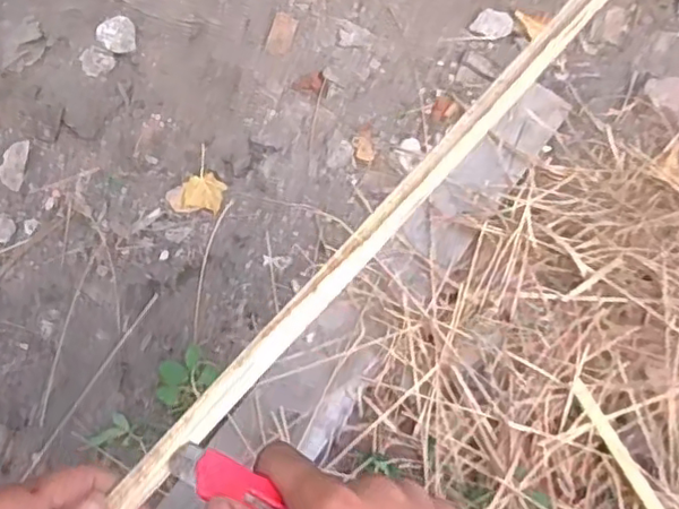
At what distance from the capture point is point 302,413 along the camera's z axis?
33.18 inches

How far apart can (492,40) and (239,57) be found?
41.9 centimetres

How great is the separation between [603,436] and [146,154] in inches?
26.89

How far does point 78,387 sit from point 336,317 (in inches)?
13.61

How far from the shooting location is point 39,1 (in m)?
0.97

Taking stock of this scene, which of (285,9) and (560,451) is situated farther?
(285,9)

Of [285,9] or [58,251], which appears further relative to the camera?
[285,9]

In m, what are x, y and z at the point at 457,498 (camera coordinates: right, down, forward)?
(0.122, 0.277, 0.845)

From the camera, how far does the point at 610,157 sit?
110.3cm

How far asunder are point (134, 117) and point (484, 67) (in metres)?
0.56

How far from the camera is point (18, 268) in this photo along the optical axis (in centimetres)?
85.2

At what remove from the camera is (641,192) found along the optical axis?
107.5 cm

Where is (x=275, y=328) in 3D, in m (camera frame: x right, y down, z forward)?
(-0.033, 0.035, 0.325)

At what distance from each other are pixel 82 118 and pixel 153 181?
148 millimetres

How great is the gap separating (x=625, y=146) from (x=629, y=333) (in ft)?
1.05

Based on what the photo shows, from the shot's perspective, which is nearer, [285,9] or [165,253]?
[165,253]

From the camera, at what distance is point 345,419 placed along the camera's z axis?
2.862 feet

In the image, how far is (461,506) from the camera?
33.23 inches

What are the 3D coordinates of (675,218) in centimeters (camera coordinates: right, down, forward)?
(43.7, -5.4, 105.8)

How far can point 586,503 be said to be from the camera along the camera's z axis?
0.86 m

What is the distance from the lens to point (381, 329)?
894 mm
